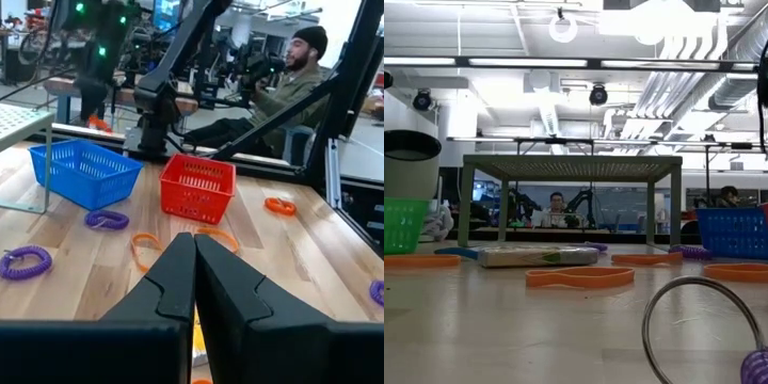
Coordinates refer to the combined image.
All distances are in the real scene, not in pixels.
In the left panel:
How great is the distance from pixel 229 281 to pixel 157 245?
0.37 m

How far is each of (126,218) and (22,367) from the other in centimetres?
45.5

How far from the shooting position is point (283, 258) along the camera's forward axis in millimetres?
472

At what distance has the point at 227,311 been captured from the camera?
0.230 feet

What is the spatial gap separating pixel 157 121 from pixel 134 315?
2.294 feet

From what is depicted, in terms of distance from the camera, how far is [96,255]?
1.302ft

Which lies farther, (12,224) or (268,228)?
(268,228)

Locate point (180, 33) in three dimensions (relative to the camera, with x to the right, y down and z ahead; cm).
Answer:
(-2.4, -32.5, 71.2)

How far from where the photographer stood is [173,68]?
0.70 meters

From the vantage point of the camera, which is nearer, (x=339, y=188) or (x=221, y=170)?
(x=221, y=170)

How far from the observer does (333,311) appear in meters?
0.39

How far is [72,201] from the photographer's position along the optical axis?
0.51 m

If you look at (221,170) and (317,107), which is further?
(317,107)

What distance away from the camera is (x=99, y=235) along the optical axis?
17.30 inches

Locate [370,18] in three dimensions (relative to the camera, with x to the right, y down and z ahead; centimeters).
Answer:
(33.6, -32.8, 68.5)

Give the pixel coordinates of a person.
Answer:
(285, 79)

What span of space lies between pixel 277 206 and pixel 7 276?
459mm

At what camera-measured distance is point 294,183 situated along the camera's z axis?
0.80 metres
